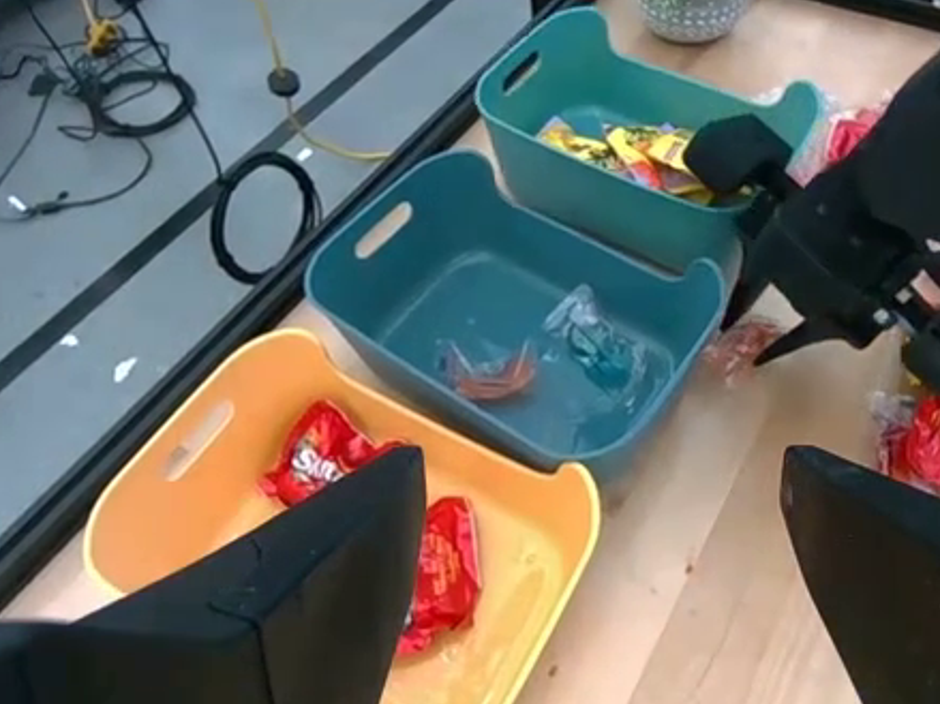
> Moving left or right — which one takes the gripper away from the orange bin at column 183, row 501?
right
> Should the gripper go up or down in the frame to retreat from the orange bin at column 183, row 501?
up
> In the photo, is the orange bin at column 183, row 501 right or left of the dark teal bin at column 472, row 270?
left
